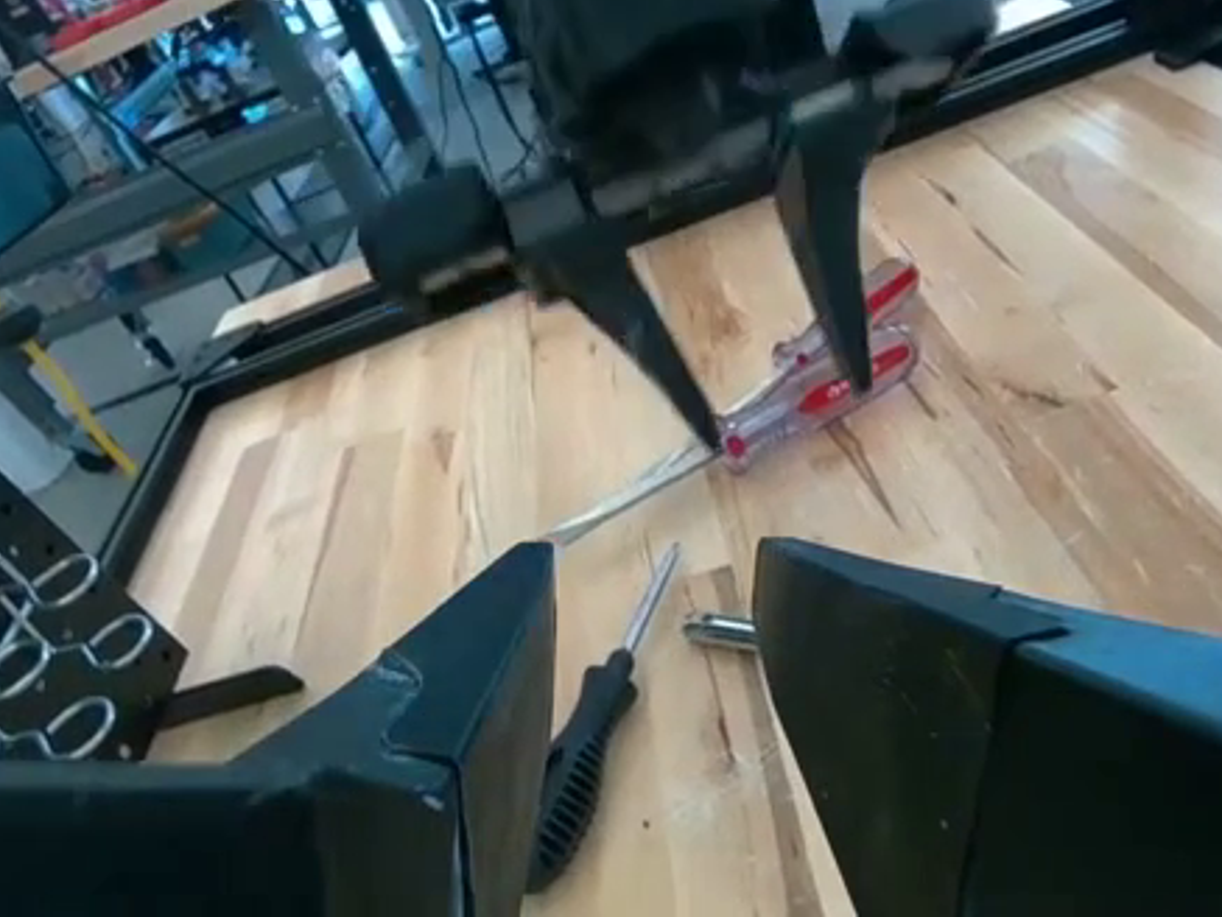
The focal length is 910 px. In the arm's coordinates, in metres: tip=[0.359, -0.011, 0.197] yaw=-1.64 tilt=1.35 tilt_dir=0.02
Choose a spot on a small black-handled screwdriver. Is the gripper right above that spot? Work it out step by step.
Small black-handled screwdriver: pixel (583, 731)
Going straight down, the gripper lands: below the picture
Offset right in the picture ≈ -0.086 m
Offset up in the picture ≈ 0.130 m
Picture right, in the arm's axes = (cos(yaw), sin(yaw)) = (cos(-1.64), sin(-1.64)) = (-0.069, -0.998)
Picture up, in the arm's axes = (-sin(yaw), cos(yaw)) = (0.998, -0.069)
Move = offset right · picture right + offset up · picture up = -0.086 · (-0.069, -0.998) + 0.130 · (0.998, -0.069) = (0.136, 0.077) m
Goal = tip + move = (0.359, -0.011) + (0.136, 0.077) = (0.495, 0.066) m
Distance to move = √(0.136² + 0.077²) = 0.156 m
Lined up (within 0.02 m)? 0.156 ≥ 0.02, so no
